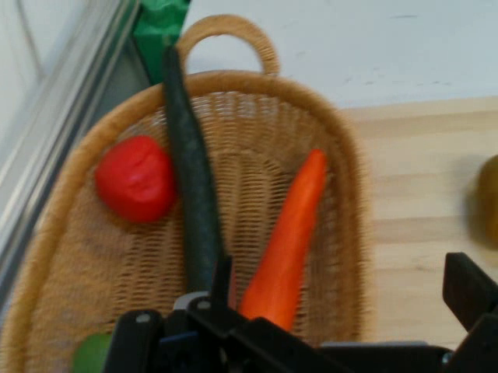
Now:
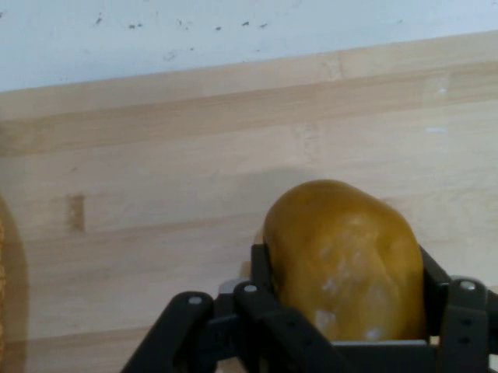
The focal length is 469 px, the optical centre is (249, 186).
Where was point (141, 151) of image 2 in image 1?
[388, 140]
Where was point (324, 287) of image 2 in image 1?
out of view
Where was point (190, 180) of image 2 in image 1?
[417, 155]
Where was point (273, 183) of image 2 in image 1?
[464, 157]
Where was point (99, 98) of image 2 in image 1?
[362, 115]
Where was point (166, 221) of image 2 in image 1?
[407, 173]
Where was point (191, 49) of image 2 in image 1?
[403, 94]
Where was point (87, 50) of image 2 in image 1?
[342, 94]
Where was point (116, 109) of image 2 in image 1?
[371, 121]
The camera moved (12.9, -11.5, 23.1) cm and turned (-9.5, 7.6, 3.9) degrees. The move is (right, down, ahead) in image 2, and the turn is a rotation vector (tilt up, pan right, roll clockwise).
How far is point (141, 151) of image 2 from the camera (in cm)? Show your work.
Same point in image 1: (388, 140)
Lens distortion: small
Corrected for the turn = (388, 140) rotated by (9.5, -7.6, -3.9) degrees = (320, 55)
Parallax in x = 320 − 141 = 179 px
Pixels from centre = 320 − 249 = 71 px
Depth = (focal length × move right − pixels from centre × move ahead) / parallax = (469 × 12.9 − 71 × 23.1) / 179 = (6050.1 − 1640.1) / 179 = 4410 / 179 = 24.6 cm
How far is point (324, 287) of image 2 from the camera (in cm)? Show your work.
Same point in image 1: out of view, so can't triangulate
Estimated depth ≈ 14.2 cm
